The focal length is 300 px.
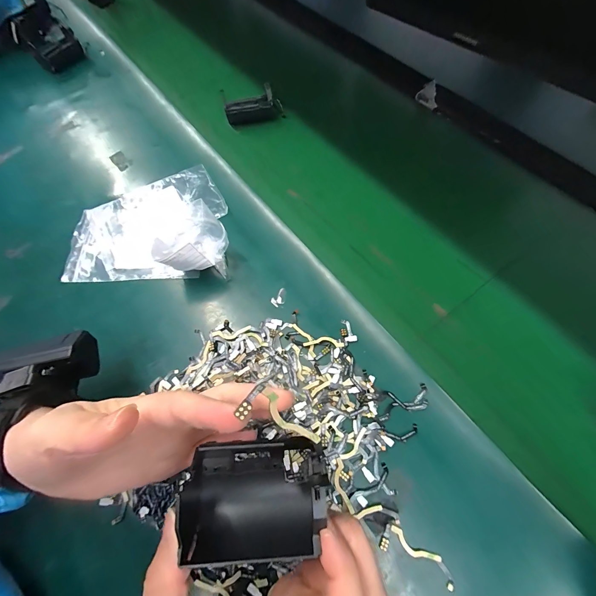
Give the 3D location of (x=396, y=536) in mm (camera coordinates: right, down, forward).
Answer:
(73, 176, 221)

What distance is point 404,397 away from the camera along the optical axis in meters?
0.26

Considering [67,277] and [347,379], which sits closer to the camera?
[347,379]

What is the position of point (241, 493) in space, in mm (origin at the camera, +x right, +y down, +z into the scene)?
(-30, 105, 160)

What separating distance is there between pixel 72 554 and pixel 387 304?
0.34 meters

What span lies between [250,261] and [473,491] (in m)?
0.28

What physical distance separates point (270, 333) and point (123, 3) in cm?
82.3

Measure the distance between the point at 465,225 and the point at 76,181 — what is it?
58.1 centimetres

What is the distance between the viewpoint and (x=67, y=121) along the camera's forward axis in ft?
1.49

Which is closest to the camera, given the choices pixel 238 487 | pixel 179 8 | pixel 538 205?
pixel 238 487

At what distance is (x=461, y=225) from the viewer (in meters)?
0.51

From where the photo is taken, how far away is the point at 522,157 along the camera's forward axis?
0.41 m

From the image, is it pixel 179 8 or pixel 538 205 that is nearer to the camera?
pixel 538 205

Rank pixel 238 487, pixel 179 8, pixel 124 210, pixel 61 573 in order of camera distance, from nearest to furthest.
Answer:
1. pixel 238 487
2. pixel 61 573
3. pixel 124 210
4. pixel 179 8

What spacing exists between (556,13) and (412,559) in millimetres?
744

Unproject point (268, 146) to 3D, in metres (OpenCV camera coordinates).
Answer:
(-0.044, -0.228, 0.456)

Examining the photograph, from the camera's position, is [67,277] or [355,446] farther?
[67,277]

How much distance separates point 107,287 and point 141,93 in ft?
1.12

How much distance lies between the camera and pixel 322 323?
0.29 meters

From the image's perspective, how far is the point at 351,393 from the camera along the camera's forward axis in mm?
262

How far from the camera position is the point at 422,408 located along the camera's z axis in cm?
25.6

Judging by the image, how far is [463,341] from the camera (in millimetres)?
295

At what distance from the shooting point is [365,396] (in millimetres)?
261
